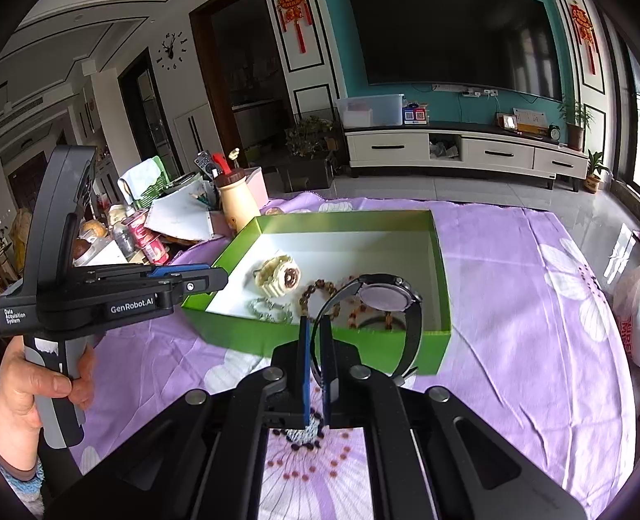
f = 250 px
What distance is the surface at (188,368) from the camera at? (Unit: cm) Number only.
26.4
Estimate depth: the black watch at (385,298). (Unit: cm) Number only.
13.3
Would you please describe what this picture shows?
Black gripper jaws are at a watch over an open green box of jewelry on a purple floral tablecloth, while a hand holds another gripper at the left and a living room with a television is in the background.
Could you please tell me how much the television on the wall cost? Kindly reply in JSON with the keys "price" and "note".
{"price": null, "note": "The television's price can't be told from the photo."}
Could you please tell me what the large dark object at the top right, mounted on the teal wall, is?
A flat-screen television.
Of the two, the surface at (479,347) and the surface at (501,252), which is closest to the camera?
surface at (479,347)
